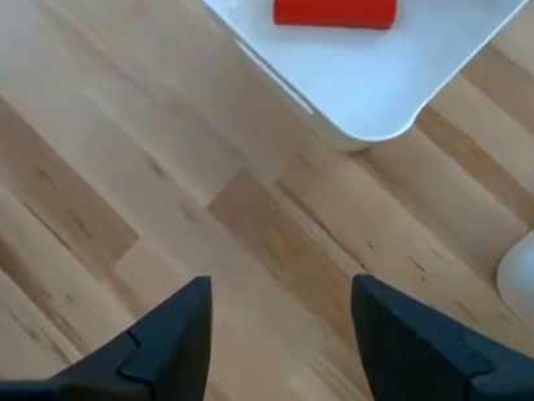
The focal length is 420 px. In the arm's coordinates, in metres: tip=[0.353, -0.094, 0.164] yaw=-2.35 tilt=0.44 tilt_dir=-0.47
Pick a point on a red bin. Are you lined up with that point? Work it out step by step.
Red bin: at (382, 74)
Where the gripper would land: (299, 264)
Error right in the picture ≈ 0.055 m
Error up in the picture ≈ 0.125 m
Picture right, in the arm's axes = (cos(yaw), sin(yaw)) = (cos(-2.35), sin(-2.35)) = (-0.703, -0.711)
Picture up, in the arm's axes = (-sin(yaw), cos(yaw)) = (0.711, -0.703)
Move = error right · picture right + error up · picture up = 0.055 · (-0.703, -0.711) + 0.125 · (0.711, -0.703) = (0.050, -0.127) m
Goal = tip + move = (0.353, -0.094) + (0.050, -0.127) = (0.403, -0.221) m
Length of the move = √(0.050² + (-0.127)²) = 0.136 m
Lined up (within 0.02 m)? 0.136 ≥ 0.02, so no
